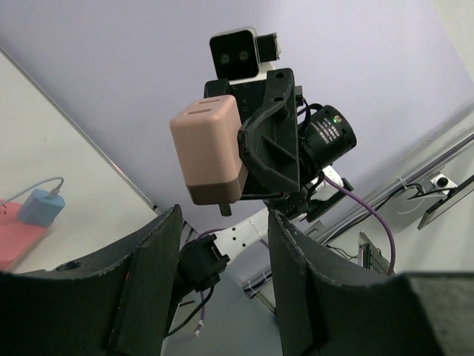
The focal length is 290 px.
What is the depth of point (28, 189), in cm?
47.7
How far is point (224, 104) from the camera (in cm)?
13.2
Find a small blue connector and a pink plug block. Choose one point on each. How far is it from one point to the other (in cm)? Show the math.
Small blue connector: at (40, 209), depth ~ 39.4 cm
Pink plug block: at (18, 236), depth ~ 36.7 cm
Gap across the image ~ 3.4 cm
Depth gap = 39.4 - 36.7 = 2.7 cm
Distance = sqrt(gap across the image**2 + depth gap**2) = sqrt(3.4**2 + 2.7**2) = 4.3 cm
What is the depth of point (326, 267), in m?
0.076
